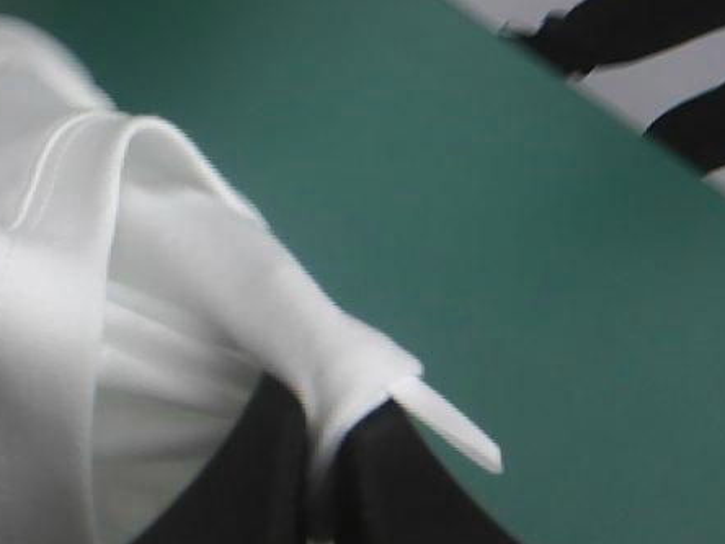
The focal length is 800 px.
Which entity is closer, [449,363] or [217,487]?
[217,487]

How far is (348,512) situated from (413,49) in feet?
1.800

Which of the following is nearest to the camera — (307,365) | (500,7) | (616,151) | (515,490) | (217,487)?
(217,487)

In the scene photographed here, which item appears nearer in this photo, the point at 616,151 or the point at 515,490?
the point at 515,490

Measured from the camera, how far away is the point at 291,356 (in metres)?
0.116

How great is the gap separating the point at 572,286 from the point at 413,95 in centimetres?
17.8

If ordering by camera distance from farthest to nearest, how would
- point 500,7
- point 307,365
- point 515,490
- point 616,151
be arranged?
1. point 500,7
2. point 616,151
3. point 515,490
4. point 307,365

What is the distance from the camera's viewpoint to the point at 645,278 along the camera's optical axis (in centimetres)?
61.2

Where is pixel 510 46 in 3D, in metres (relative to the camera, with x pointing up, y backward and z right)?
(0.180, -0.642, 0.118)

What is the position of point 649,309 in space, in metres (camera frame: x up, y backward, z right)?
(-0.026, -0.603, 0.206)

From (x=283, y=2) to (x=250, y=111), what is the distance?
0.318ft

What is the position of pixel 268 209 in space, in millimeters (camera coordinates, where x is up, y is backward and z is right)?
(40, -519, -61)

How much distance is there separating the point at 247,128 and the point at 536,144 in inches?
8.91

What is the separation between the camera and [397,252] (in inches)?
21.47

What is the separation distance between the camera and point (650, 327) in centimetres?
59.9

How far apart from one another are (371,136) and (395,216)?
0.062 metres

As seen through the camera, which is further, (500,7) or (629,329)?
(500,7)

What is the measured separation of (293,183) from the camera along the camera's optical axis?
0.532 meters

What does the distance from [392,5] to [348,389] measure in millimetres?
547

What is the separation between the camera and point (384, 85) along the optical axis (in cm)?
58.4

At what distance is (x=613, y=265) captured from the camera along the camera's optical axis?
1.987 feet

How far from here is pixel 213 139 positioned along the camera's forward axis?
51.9cm

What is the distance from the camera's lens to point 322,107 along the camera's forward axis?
0.559 m
